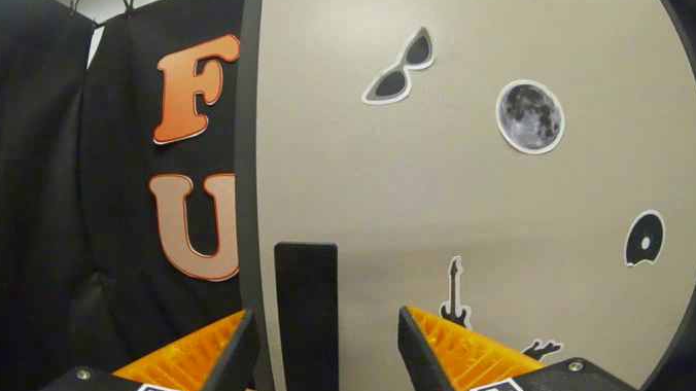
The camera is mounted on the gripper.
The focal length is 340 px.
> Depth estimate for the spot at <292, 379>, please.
18.3 cm.
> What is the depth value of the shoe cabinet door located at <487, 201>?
17.3 cm.
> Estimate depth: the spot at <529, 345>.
16.9 cm.
